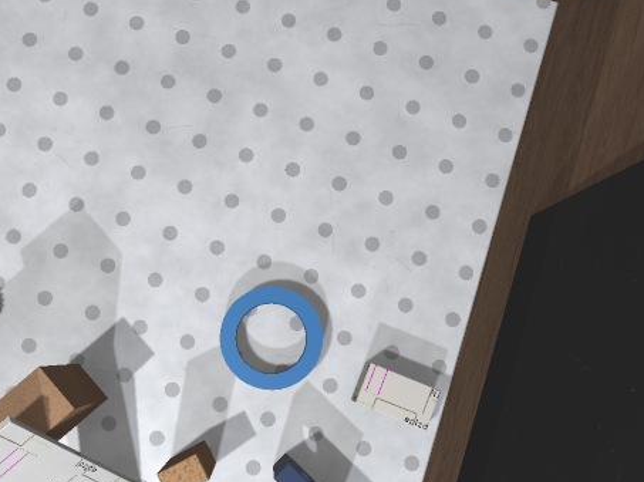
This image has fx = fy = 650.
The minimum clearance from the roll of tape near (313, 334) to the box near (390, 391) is 5.0 cm.
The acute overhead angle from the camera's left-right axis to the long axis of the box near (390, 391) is 21 degrees.
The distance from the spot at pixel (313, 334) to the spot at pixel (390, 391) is 9.9 cm.
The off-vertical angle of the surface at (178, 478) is 90 degrees.
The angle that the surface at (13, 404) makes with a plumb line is 90 degrees.
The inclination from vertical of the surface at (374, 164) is 90 degrees.
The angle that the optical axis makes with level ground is 79 degrees.
